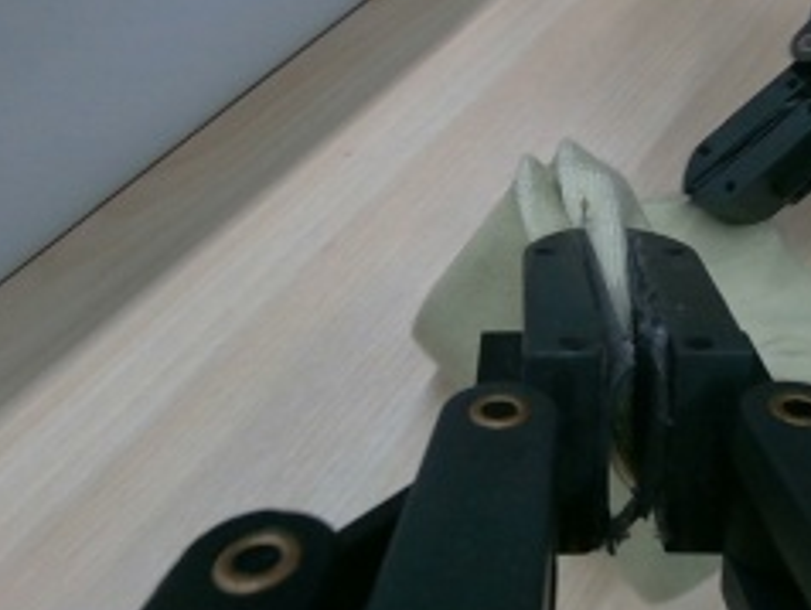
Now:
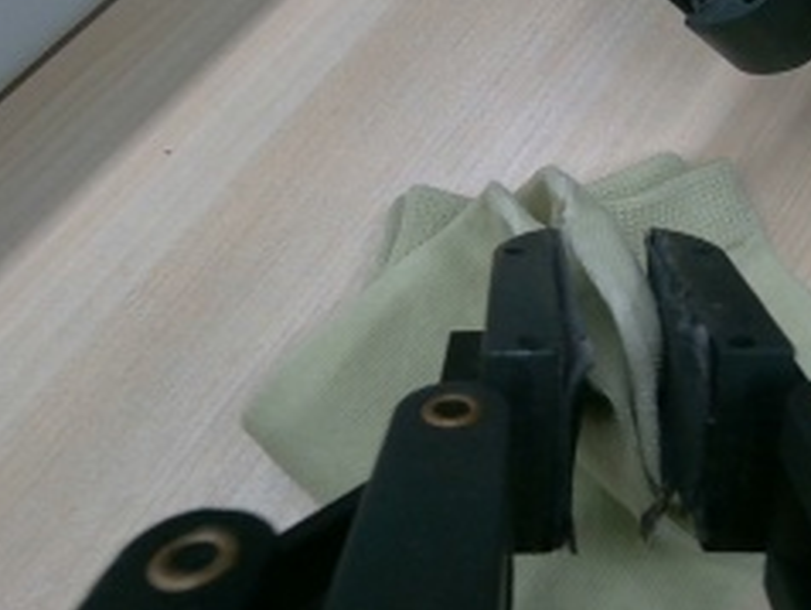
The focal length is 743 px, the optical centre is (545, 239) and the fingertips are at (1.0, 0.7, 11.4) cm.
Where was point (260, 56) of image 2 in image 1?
[415, 92]
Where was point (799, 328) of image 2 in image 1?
[807, 301]
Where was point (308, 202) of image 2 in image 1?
[452, 194]
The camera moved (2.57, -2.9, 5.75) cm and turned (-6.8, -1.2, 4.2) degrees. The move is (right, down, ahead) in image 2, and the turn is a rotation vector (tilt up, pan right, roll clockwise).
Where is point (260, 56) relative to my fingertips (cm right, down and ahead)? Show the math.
Same point in image 1: (415, 92)
Lens distortion: small
Without the rotation = (415, 92) rotated by (6.8, 1.2, -4.2) degrees = (413, 8)
Parallax in x = 413 - 260 = 153 px
Pixels from centre = 413 - 545 = -132 px
Depth = (focal length * move right - pixels from centre * move ahead) / parallax = (743 * 2.57 - (-132) * 5.75) / 153 = (1909.51 - (-759)) / 153 = 2668.51 / 153 = 17.4 cm
Right of the camera = (x - centre x) * depth / focal length = (260 - 545) * 17.4 / 743 = -6.7 cm
Down from the camera = (y - centre y) * depth / focal length = (56 - 239) * 17.4 / 743 = -4.3 cm
Offset = (right, down, depth) - fingertips = (-6.7, -4.3, 17.4) - (1.0, 0.7, 11.4) = (-7.7, -5.0, 6.0) cm
Between the fingers? no
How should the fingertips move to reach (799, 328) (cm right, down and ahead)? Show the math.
Same point in image 1: (807, 301)
Lens distortion: small
Without the rotation = (807, 301) rotated by (6.8, 1.2, -4.2) degrees = (825, 193)
Parallax in y = 193 - 328 = -135 px
Pixels from centre = 193 - 239 = -46 px
Depth = (focal length * move down - pixels from centre * move ahead) / parallax = (743 * (-2.9) - (-46) * 5.75) / (-135) = (-2154.7 - (-264.5)) / (-135) = -1890.2 / (-135) = 14.0 cm
Right of the camera = (x - centre x) * depth / focal length = (799 - 545) * 14.0 / 743 = 4.8 cm
Down from the camera = (y - centre y) * depth / focal length = (328 - 239) * 14.0 / 743 = 1.7 cm
Offset = (right, down, depth) - fingertips = (4.8, 1.7, 14.0) - (1.0, 0.7, 11.4) = (3.8, 1.0, 2.6) cm
Between the fingers? no
